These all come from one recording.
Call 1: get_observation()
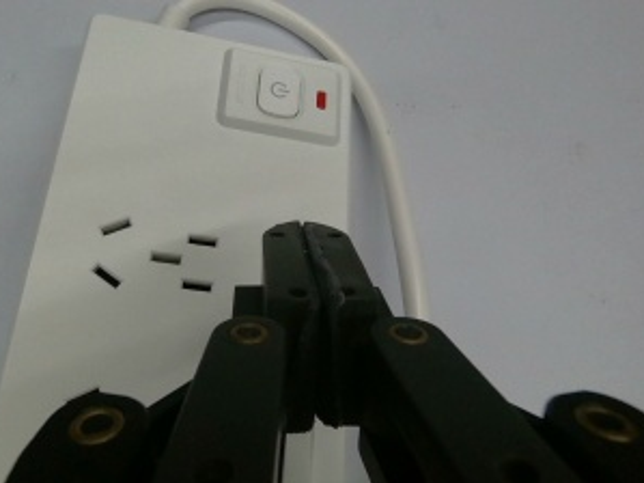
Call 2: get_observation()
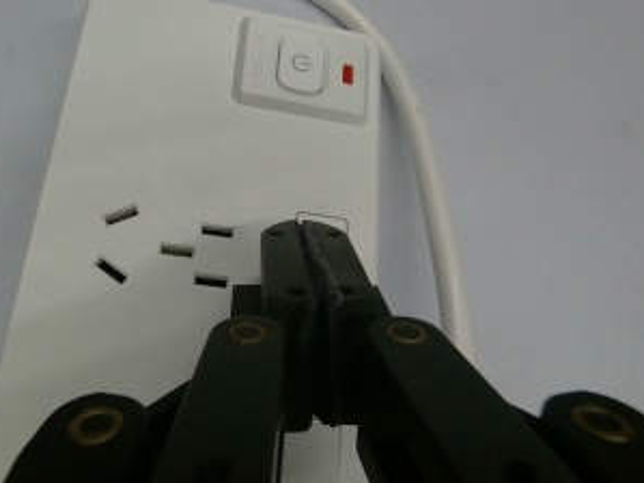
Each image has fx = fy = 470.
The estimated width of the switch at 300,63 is 13 mm.
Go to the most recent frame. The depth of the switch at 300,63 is 131 mm.
